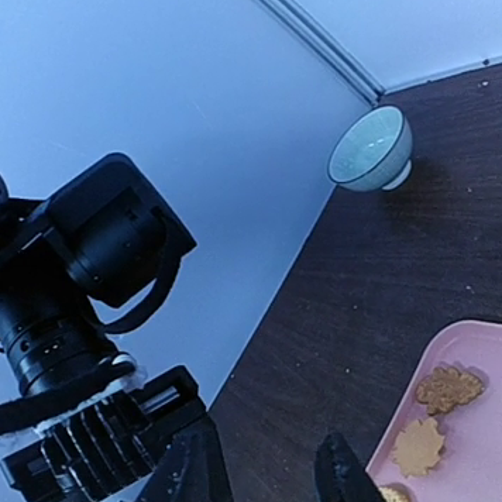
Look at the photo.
Will moving the gripper forward by 80 cm undershoot the small white bowl at (388,158) at the fingertips? Return a boolean.
False
The small white bowl at (388,158) right of hand? Return a boolean.
True
